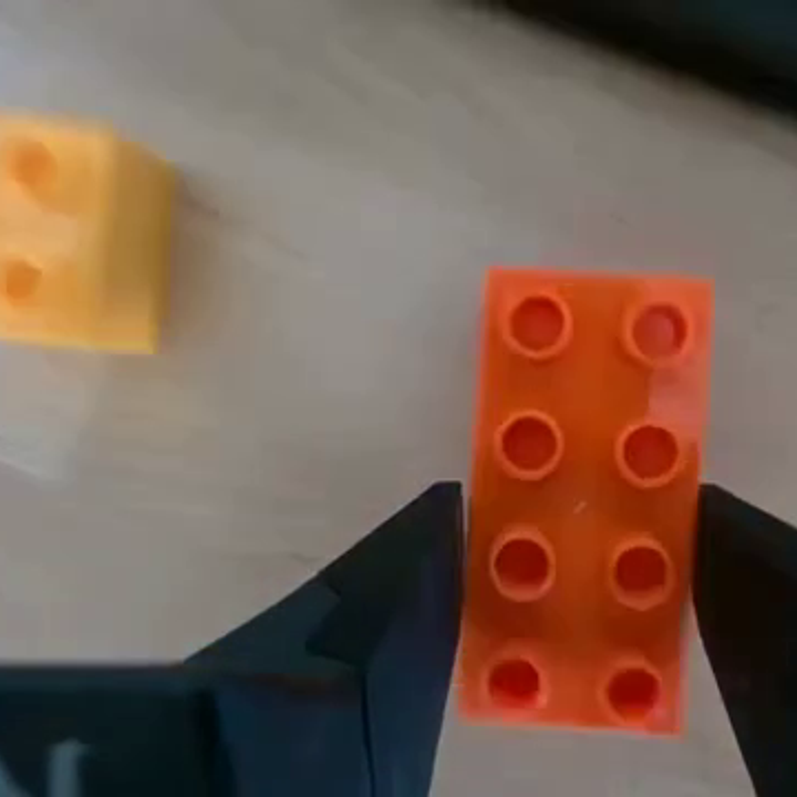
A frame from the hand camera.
To make the orange brick located at (23,244) bump the orange block located at (594,390) by a sideways shove, should the shove go leftward or rightward, as the camera sees it?
Rightward
Seen by the camera, which item is not farther right, the orange block located at (594,390) or the orange brick located at (23,244)?
The orange brick
